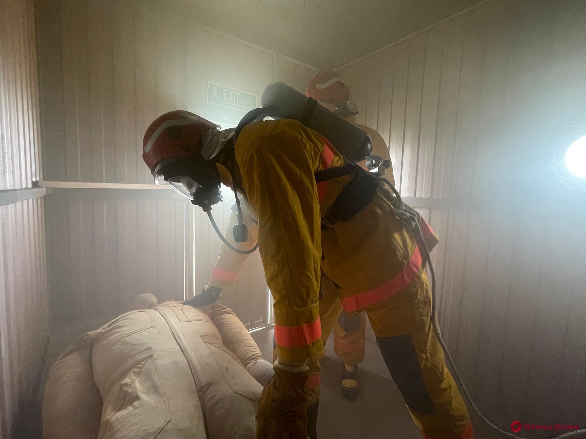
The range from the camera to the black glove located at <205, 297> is 1.59 meters.
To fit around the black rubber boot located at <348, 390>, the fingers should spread 0.10 meters.
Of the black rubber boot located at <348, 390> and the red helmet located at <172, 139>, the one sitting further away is the black rubber boot.
